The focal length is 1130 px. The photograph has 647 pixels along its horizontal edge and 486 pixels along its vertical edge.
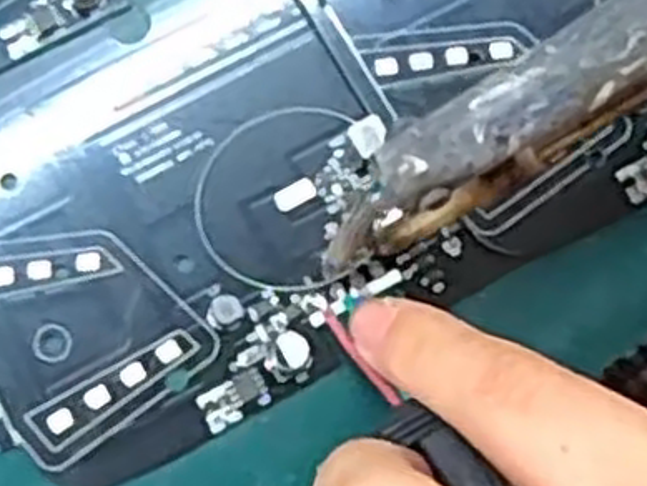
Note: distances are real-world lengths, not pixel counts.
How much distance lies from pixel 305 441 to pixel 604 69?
0.270 ft

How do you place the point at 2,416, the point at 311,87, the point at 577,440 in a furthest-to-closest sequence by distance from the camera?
the point at 311,87
the point at 2,416
the point at 577,440

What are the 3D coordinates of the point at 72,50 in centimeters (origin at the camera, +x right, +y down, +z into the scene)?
(-4.9, -3.7, 21.4)

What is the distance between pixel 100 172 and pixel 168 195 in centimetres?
1.4

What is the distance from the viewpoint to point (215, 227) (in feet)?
0.685

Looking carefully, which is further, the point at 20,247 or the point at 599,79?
the point at 20,247

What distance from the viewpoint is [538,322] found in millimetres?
214

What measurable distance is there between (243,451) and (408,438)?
2.9 cm

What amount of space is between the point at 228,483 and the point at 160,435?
0.014 m

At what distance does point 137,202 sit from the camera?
8.17 inches

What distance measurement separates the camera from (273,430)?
203mm

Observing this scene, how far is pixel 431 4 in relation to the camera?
222 mm

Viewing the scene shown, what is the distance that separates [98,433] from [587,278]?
9.4 centimetres

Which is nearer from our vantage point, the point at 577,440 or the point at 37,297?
the point at 577,440

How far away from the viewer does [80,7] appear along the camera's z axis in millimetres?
215

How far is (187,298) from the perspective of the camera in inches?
8.09

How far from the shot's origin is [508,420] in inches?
6.53

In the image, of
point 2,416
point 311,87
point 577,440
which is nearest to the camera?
point 577,440

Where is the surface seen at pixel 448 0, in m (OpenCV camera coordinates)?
(0.024, -0.047, 0.223)

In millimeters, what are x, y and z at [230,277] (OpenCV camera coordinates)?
(-17, 6, 207)

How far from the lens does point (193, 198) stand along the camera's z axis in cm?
20.9

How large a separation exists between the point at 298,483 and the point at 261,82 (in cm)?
7.4

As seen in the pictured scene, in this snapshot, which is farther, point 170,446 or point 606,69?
point 170,446
